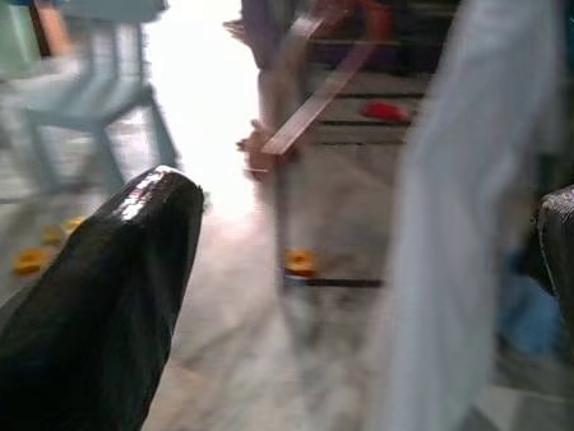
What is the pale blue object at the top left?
Chair
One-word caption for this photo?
Blurry
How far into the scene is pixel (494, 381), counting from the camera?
93.0 cm from the camera.
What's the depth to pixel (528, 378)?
About 93.3 cm.
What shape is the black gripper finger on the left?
It is long, with a rounded tip.
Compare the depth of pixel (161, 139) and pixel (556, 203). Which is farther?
Pixel (161, 139), I'd say.
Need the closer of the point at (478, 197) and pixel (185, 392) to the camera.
The point at (478, 197), it seems.
